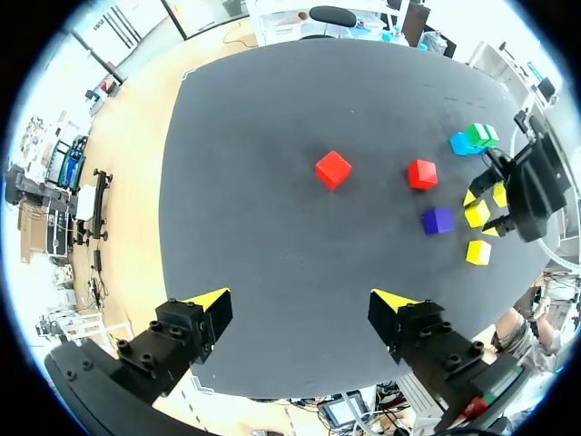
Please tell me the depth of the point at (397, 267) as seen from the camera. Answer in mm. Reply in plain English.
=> From the viewpoint of this photo, the point at (397, 267) is 214 mm away.
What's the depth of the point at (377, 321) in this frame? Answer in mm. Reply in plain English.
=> In camera coordinates, the point at (377, 321) has a depth of 90 mm.
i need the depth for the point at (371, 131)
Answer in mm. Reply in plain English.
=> The point at (371, 131) lies at roughly 243 mm from the camera.
